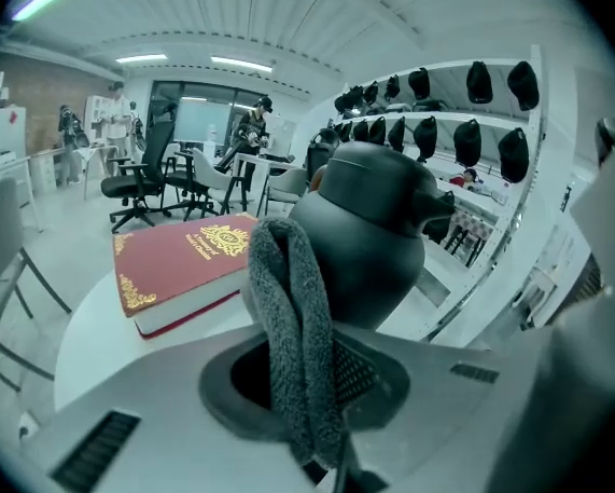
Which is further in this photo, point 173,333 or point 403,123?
point 403,123

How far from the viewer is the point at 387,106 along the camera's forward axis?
3.972ft

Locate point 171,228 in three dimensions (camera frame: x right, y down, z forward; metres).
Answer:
(-0.232, -0.030, 0.225)

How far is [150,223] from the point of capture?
113.5 centimetres

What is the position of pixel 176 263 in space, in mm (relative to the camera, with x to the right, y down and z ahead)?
(-164, 23, 167)

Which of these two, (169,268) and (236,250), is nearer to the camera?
(169,268)

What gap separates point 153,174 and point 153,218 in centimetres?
53.4

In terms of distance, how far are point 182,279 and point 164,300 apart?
3.4 centimetres

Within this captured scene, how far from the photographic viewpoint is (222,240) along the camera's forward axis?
0.824ft

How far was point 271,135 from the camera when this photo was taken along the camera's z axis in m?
3.929

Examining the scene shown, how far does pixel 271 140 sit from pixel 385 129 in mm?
3952

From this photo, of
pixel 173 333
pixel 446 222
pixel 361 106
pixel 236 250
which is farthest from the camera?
pixel 361 106

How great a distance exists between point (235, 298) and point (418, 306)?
1.453 meters

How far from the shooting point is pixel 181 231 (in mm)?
228

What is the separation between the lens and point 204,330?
0.164 m

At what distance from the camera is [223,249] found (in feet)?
0.750

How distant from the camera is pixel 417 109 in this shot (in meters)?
0.902

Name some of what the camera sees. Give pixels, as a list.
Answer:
- grey fluffy cloth (295,322)
